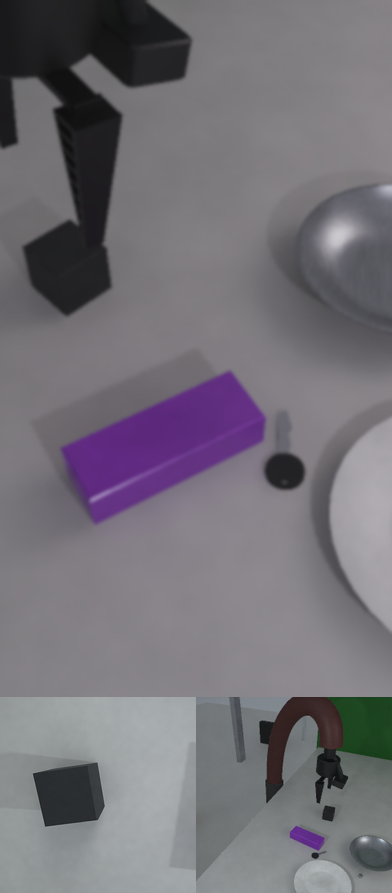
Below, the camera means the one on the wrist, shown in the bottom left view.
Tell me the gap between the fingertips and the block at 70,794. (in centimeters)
roughly 9.1 cm
